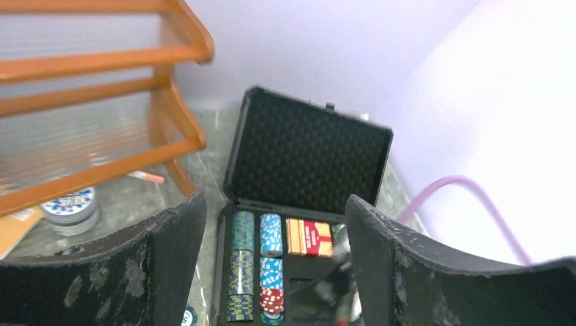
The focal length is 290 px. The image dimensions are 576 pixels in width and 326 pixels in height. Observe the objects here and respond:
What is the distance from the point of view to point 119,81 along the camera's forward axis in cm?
42.8

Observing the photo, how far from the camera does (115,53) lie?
0.939 feet

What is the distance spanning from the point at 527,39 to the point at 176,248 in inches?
31.80

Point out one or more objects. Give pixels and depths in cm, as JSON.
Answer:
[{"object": "red deck", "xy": [309, 238], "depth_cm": 54.9}]

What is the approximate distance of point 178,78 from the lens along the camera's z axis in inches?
23.41

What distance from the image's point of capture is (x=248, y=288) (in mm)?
446

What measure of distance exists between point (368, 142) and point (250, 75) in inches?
11.85

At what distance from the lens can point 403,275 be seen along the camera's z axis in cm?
7.5

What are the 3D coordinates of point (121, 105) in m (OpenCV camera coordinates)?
(-0.241, -0.086, 0.423)

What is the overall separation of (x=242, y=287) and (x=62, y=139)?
31.5 centimetres

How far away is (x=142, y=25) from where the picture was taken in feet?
1.120

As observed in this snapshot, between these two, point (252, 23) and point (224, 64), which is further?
point (224, 64)

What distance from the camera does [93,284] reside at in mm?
62

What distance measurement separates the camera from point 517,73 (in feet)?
2.084

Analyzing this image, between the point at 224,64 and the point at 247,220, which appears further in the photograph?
the point at 224,64

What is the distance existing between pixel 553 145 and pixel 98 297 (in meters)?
0.791

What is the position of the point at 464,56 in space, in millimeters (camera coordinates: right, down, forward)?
(443, -270, 723)

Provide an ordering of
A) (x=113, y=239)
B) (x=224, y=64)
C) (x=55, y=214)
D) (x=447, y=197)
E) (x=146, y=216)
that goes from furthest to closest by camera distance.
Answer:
(x=447, y=197) → (x=224, y=64) → (x=146, y=216) → (x=55, y=214) → (x=113, y=239)
